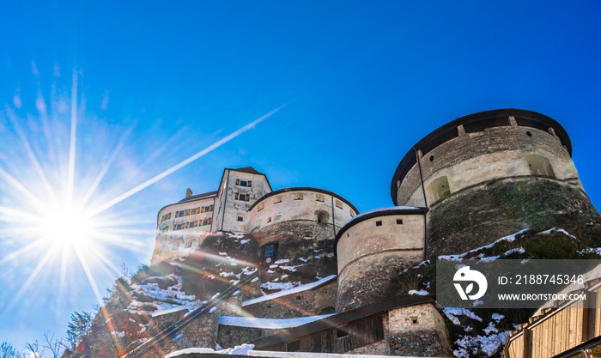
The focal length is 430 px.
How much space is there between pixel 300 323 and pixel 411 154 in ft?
45.9

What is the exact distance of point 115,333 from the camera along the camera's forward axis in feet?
74.0

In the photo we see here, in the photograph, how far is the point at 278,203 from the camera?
38.7 m

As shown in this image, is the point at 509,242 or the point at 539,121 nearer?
the point at 509,242

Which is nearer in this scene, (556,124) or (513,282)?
(513,282)

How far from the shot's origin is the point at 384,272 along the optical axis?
20812 mm

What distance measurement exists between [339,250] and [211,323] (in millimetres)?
8226

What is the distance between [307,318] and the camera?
775 inches

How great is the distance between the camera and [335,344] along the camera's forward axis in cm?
1630

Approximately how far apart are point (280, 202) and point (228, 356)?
2723 cm

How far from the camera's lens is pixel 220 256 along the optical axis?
33.8m

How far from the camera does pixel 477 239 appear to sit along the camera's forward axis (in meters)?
20.2

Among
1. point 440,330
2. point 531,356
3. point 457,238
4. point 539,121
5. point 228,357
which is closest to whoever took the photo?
point 531,356

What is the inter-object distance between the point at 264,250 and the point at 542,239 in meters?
22.0

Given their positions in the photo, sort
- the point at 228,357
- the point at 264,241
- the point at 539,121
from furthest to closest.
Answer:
1. the point at 264,241
2. the point at 539,121
3. the point at 228,357

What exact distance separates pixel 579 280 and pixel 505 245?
396 inches

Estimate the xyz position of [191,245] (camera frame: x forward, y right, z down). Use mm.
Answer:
(45844, -11468, 6981)

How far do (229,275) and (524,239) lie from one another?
18993mm

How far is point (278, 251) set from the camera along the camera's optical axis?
111 ft

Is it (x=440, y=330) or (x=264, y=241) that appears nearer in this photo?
(x=440, y=330)

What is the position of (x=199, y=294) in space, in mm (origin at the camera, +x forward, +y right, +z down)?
(28000, -6506, 7420)

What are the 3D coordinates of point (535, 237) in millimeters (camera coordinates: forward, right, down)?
(17797, 9625, 2393)

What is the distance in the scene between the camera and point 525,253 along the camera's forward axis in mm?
16312
